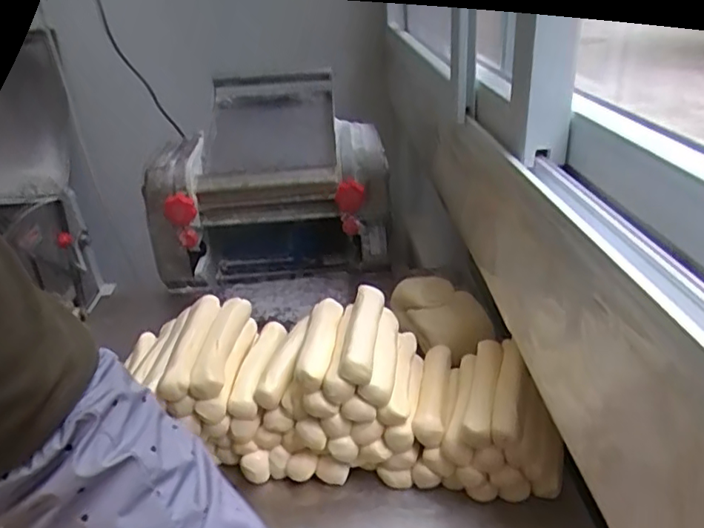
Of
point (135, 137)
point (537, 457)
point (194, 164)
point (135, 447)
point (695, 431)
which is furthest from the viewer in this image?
point (135, 137)

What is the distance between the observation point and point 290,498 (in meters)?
0.595

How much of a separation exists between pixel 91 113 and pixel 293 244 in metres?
0.613

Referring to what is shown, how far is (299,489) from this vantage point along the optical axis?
1.955ft

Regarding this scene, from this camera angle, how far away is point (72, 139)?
4.361ft

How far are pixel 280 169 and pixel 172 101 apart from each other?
0.977ft

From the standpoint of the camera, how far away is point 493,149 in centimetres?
60.5

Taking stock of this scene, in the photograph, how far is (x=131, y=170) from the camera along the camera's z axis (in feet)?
4.201

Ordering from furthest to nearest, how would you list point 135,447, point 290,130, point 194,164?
1. point 290,130
2. point 194,164
3. point 135,447

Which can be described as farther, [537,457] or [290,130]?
[290,130]

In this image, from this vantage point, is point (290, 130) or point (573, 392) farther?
point (290, 130)

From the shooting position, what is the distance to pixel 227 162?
41.82 inches

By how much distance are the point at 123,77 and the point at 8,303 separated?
1004mm

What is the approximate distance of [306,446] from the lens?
0.574 metres

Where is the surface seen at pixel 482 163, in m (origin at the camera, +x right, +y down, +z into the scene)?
(0.143, -0.110, 0.648)

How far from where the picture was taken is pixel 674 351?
1.040 ft

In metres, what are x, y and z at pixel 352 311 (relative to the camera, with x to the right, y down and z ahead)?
(0.000, 0.050, 0.613)

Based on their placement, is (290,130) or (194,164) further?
(290,130)

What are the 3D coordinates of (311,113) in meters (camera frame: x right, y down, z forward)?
(-0.071, -0.263, 1.036)

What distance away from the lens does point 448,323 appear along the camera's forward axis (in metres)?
0.725

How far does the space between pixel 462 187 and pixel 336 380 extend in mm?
333

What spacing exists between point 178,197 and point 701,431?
725 mm

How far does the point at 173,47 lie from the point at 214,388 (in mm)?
775
